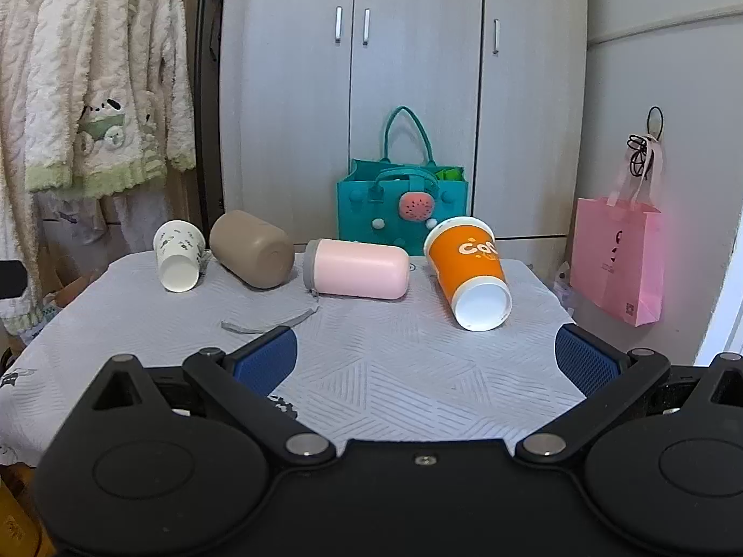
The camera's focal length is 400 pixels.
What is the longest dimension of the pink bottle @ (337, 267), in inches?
Roughly 4.6 in
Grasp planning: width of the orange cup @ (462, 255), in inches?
Roughly 2.7 in
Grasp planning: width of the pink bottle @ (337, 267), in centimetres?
Roughly 5.9 cm
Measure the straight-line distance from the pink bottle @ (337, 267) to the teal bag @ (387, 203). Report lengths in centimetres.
Roughly 47.5 cm
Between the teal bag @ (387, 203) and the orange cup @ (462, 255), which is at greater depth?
The teal bag
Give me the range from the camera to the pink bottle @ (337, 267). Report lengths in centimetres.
Roughly 42.4 cm
